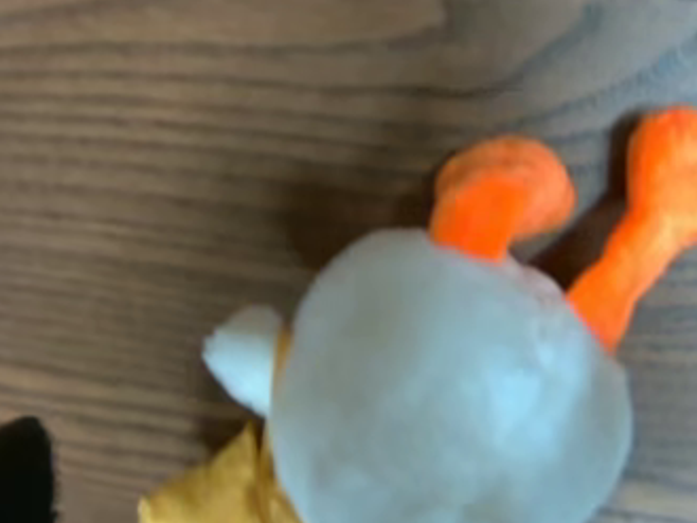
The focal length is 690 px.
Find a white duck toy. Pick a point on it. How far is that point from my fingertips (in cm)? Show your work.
Where the fingertips would meet: at (384, 453), depth ≈ 9.5 cm
White duck toy: at (426, 471), depth ≈ 12.1 cm
Ahead = object depth - fingertip depth = 12.1 - 9.5 = 2.6 cm
Right of the fingertips ≈ 0.7 cm
Down from the fingertips ≈ 1.2 cm
Distance = sqrt(ahead^2 + right^2 + down^2) = sqrt(2.6^2 + 0.7^2 + 1.2^2) = 2.9 cm
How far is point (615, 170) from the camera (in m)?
0.18
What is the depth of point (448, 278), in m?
0.13
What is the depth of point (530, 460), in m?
0.12
